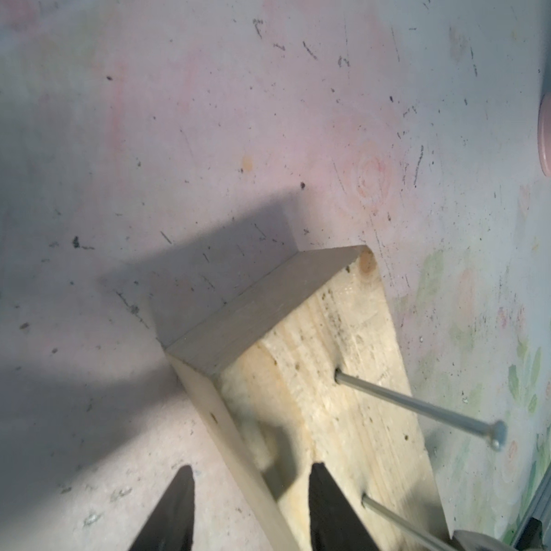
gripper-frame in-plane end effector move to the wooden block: right 0.00 m, up 0.03 m
